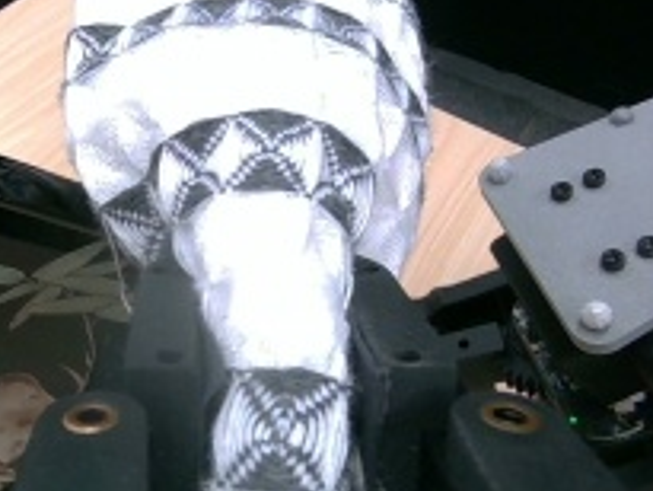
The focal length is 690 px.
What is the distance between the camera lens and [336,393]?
81mm

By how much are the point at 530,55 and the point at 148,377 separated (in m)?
1.40

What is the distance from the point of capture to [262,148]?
0.303 feet

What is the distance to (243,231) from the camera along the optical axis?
0.288ft

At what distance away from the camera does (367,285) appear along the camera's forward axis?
9.5 centimetres

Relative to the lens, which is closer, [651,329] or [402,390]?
[402,390]

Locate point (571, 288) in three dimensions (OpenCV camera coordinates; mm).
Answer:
(48, 9, 150)

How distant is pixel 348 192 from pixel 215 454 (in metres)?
0.04

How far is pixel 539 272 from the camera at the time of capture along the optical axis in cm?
15.4

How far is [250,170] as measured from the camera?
91 millimetres

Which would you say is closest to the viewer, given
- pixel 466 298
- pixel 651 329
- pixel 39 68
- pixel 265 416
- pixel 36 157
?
pixel 265 416

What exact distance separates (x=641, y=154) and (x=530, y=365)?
0.227 feet

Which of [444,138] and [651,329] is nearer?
[651,329]

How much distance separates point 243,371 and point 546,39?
4.473 ft

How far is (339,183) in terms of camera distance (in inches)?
3.72

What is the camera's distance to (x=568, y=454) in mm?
70

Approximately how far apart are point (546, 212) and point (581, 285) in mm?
20

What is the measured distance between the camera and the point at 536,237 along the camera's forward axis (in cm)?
15.9

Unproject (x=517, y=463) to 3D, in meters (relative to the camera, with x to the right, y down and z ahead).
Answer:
(0.017, 0.020, 0.068)

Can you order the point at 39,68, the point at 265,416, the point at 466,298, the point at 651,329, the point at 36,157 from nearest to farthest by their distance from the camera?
the point at 265,416
the point at 651,329
the point at 466,298
the point at 36,157
the point at 39,68

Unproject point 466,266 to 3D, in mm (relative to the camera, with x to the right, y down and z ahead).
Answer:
(80, 13, 433)

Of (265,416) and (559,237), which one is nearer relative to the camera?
(265,416)

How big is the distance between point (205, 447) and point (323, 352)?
18mm
